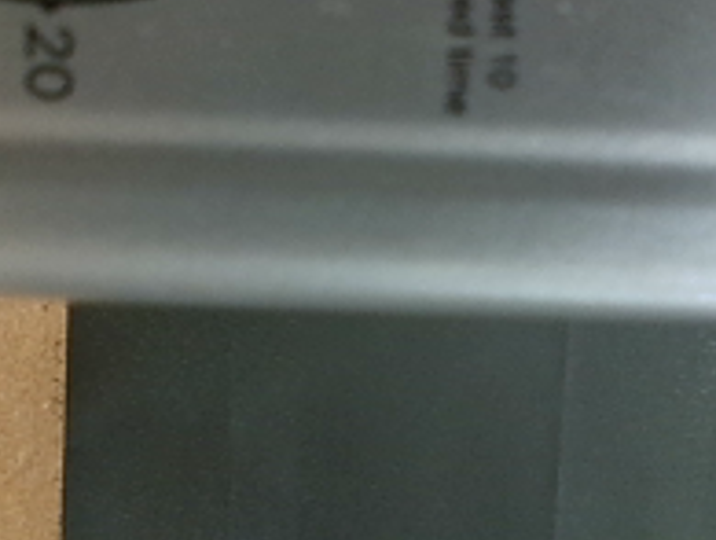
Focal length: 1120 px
Using depth, how far is the spot at pixel (570, 112) from the spot at pixel (23, 339) in mm? Answer: About 353 millimeters
What depth would a depth sensor at the camera report for the spot at pixel (648, 112) in mm? Answer: About 66 millimeters
If I'm looking through this camera, how far away is the spot at pixel (570, 112) in mm? Answer: About 66 millimeters
Find the distance between the spot at pixel (512, 104) and the spot at pixel (493, 372). Use mm. Answer: About 369 millimeters
Distance, the spot at pixel (655, 236) to the spot at pixel (152, 350) in mm? Answer: About 390 millimeters
